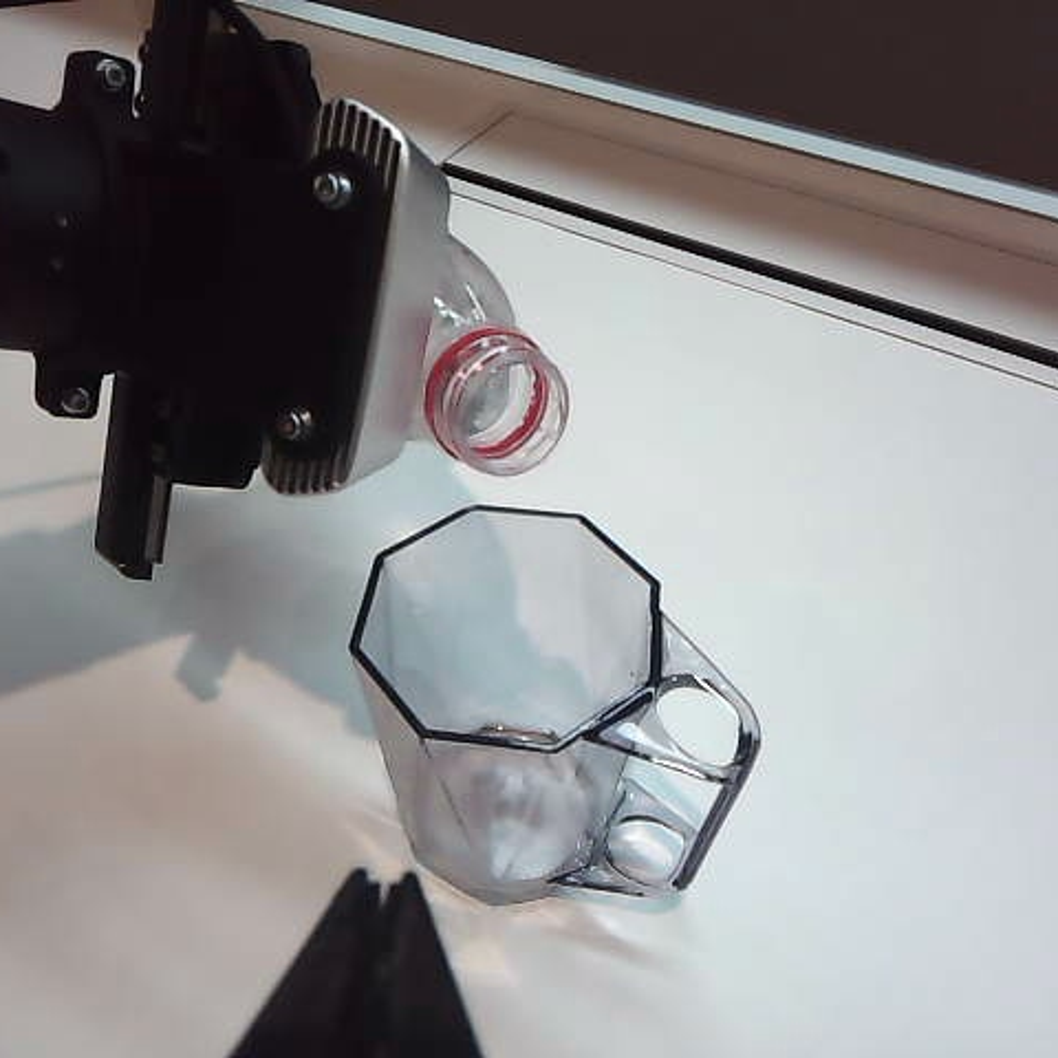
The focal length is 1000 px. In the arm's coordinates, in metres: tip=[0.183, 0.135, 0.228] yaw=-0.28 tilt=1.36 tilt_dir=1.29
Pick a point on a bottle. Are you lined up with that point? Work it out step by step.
Bottle: at (497, 395)
Where the gripper would land if lowered straight down: below the image
Error right in the image ≈ 0.010 m
Error up in the image ≈ 0.140 m
Image right, in the arm's axes = (cos(yaw), sin(yaw)) = (cos(-0.28), sin(-0.28)) = (0.961, -0.276)
Image up, in the arm's axes = (-sin(yaw), cos(yaw)) = (0.276, 0.961)
Move = error right × image right + error up × image up = 0.010 × (0.961, -0.276) + 0.140 × (0.276, 0.961) = (0.048, 0.132) m
Goal = tip + move = (0.183, 0.135) + (0.048, 0.132) = (0.231, 0.267) m
Length of the move = √(0.048² + 0.132²) = 0.140 m
Lined up (within 0.02 m)? 0.140 ≥ 0.02, so no
